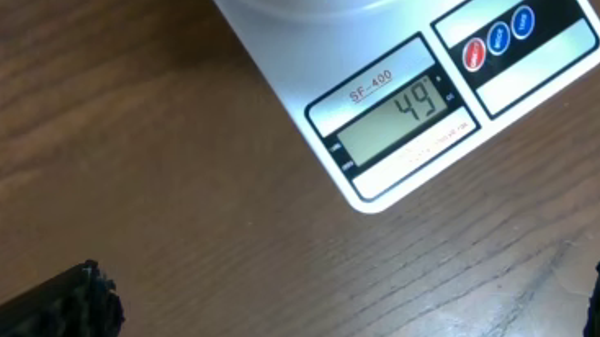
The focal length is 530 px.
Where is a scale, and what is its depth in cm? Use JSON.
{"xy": [409, 72], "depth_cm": 25.3}
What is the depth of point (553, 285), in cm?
26.6
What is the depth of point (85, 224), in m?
0.266
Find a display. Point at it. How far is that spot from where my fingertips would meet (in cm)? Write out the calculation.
Where the fingertips would meet: pixel (351, 303), depth ≈ 9.5 cm
Display: pixel (412, 107), depth ≈ 25.3 cm
Ahead = object depth - fingertip depth = 25.3 - 9.5 = 15.8 cm
Right of the fingertips ≈ 2.7 cm
Down from the fingertips ≈ -3.8 cm
Straight-line distance = sqrt(ahead^2 + right^2 + down^2) = sqrt(15.8^2 + 2.7^2 + (-3.8)^2) = 16.5 cm
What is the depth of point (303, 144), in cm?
27.0
